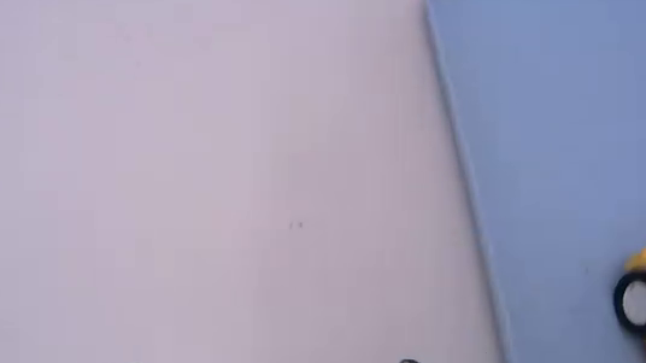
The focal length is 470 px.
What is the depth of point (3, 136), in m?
0.26
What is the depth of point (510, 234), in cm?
22.0
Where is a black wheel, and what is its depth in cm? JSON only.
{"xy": [635, 288], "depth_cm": 19.7}
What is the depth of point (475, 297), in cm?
20.9
